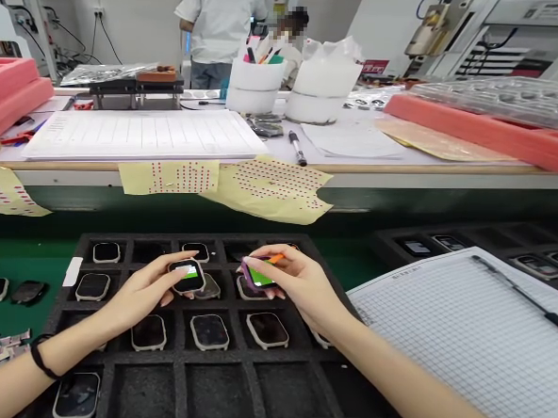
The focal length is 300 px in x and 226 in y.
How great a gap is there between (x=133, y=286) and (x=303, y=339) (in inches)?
8.25

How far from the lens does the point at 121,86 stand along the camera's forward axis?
18.06 inches

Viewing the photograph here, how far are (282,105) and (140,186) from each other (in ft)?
1.251

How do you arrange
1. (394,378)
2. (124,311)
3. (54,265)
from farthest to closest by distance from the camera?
(54,265), (394,378), (124,311)

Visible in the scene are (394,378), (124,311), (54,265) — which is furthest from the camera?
(54,265)

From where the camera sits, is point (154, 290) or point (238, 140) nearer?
point (154, 290)

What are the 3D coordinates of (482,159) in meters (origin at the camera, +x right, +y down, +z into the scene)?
(0.244, -0.084, 0.497)

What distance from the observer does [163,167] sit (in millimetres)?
345

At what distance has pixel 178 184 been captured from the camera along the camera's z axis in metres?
0.372

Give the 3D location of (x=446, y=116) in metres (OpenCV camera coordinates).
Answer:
(0.246, -0.193, 0.593)

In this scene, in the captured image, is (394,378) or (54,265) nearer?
(394,378)

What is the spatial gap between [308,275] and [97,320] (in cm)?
21.8

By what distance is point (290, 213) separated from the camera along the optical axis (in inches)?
18.46

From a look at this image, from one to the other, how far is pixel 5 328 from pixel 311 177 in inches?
19.20

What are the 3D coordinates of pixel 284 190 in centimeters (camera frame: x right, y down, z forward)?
(0.5, -3.3, 43.2)

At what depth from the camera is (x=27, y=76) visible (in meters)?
0.405

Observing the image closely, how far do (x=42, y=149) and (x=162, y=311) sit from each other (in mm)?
307

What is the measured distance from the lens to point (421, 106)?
62.3 centimetres

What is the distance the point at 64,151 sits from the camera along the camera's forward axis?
310 millimetres

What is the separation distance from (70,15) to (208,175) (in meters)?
3.146

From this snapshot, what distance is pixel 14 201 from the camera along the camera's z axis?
1.042 feet

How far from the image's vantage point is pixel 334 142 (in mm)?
481
